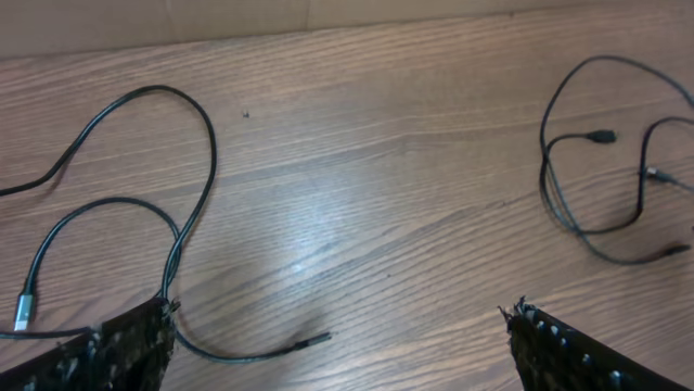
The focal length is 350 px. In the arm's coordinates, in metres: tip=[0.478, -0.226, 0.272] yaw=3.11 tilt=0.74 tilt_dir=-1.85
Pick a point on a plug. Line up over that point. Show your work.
Plug: at (25, 300)
Going straight down, the gripper lands at: (287, 296)
Offset right in the picture ≈ -0.228 m
Offset up in the picture ≈ -0.005 m
Picture right, in the arm's axes = (cos(yaw), sin(yaw)) = (cos(3.11), sin(3.11)) = (-1.000, 0.032)
Picture up, in the arm's axes = (-sin(yaw), cos(yaw)) = (-0.032, -1.000)
Move = offset right * picture right + offset up * picture up = -0.228 * (-1.000, 0.032) + (-0.005) * (-0.032, -1.000) = (0.228, -0.002) m
Target = tip + move = (0.478, -0.226) + (0.228, -0.002) = (0.706, -0.228) m
Distance to move = sqrt(0.228^2 + (-0.002)^2) = 0.228 m
Lined up already (within 0.02 m)? 0.228 >= 0.02, so no
